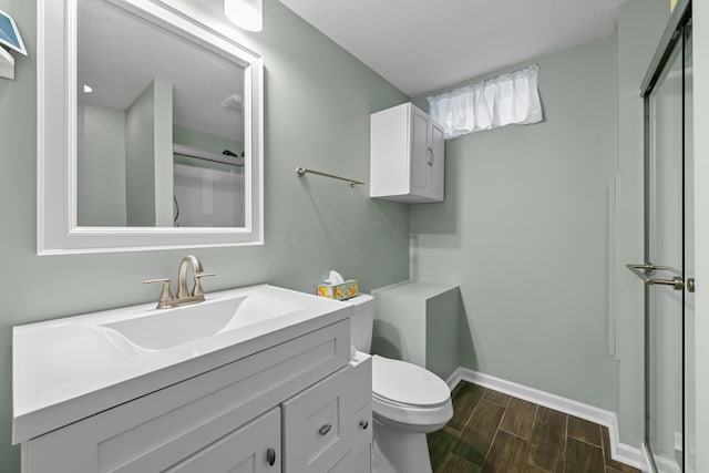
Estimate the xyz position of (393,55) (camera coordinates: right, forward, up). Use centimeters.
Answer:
(26, 191, 119)

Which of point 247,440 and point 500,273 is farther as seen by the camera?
point 500,273

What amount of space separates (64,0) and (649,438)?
284 cm

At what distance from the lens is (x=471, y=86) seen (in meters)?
2.15

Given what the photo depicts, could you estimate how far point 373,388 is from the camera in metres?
1.33

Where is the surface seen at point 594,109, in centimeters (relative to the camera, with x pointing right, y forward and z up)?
(146, 176, 78)

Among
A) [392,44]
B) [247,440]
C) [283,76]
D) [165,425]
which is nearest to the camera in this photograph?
[165,425]

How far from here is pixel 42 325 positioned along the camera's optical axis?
792 mm

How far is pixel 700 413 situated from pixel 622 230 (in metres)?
1.09

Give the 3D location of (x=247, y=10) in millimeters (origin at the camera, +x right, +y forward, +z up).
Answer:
(-442, 1195, 935)

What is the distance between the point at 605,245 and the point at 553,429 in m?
1.13

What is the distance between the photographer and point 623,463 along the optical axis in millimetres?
1464

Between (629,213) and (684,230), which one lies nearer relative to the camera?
(684,230)

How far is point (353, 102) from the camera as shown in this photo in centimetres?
191

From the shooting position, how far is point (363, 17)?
5.15 feet

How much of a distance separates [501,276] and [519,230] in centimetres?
35

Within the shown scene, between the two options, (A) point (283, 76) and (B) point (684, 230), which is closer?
(B) point (684, 230)

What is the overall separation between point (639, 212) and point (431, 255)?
4.15ft

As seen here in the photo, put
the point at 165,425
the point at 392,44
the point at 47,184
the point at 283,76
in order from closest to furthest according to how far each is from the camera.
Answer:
the point at 165,425
the point at 47,184
the point at 283,76
the point at 392,44

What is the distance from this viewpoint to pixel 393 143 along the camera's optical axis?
1954 millimetres

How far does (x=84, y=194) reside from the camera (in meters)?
0.90

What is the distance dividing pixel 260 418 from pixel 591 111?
91.5 inches

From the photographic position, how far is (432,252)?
2.39 m
